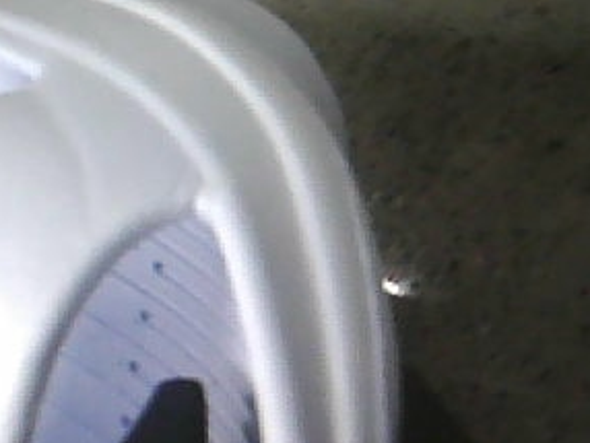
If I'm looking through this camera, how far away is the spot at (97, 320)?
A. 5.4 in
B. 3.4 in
A
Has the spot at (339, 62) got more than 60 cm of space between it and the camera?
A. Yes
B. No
B
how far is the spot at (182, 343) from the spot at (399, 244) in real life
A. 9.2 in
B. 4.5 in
B
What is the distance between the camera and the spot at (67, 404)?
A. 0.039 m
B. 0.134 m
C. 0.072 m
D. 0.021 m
B
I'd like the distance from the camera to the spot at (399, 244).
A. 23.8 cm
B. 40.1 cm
A
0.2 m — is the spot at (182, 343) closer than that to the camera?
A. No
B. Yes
B
